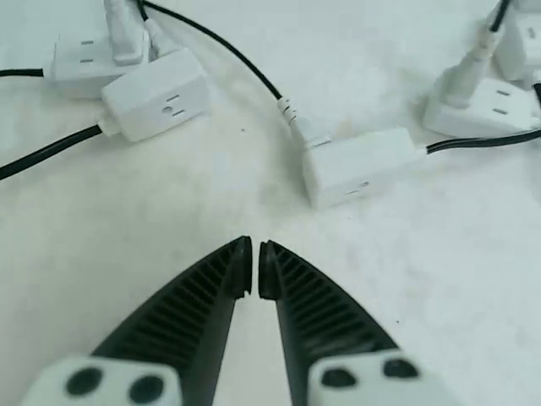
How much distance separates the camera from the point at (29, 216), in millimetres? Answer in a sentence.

The point at (29, 216) is at a depth of 189 mm.

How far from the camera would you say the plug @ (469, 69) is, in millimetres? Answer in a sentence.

Measured from the camera, the plug @ (469, 69) is 186 mm away.

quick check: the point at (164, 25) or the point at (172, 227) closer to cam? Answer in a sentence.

Checking the point at (164, 25) against the point at (172, 227), the one with less depth is the point at (172, 227).

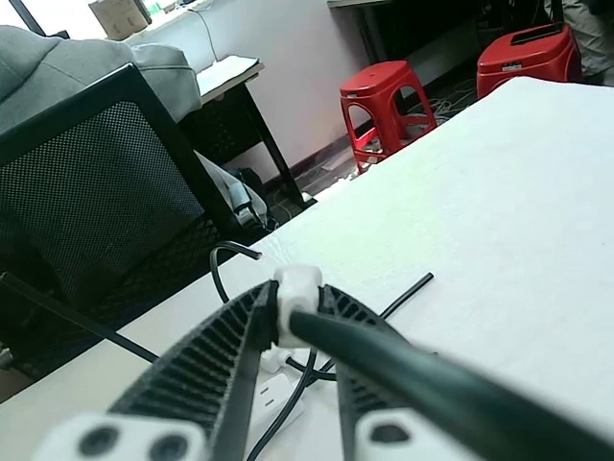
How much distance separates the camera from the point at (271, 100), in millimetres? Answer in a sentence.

The point at (271, 100) is at a depth of 2095 mm.

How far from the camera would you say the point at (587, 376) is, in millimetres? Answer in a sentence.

Measured from the camera, the point at (587, 376) is 252 mm away.

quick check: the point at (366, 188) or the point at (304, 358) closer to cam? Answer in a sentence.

Checking the point at (366, 188) against the point at (304, 358), the one with less depth is the point at (304, 358).

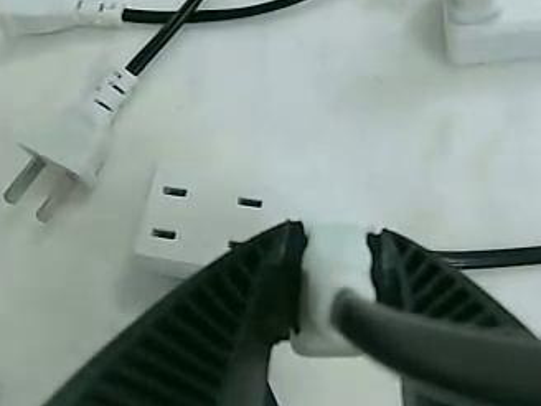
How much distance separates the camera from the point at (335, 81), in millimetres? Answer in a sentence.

The point at (335, 81) is at a depth of 233 mm.

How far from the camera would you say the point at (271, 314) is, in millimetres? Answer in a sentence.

Measured from the camera, the point at (271, 314) is 119 mm away.

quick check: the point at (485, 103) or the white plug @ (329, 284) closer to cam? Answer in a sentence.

Checking the point at (485, 103) against the white plug @ (329, 284), the one with less depth is the white plug @ (329, 284).

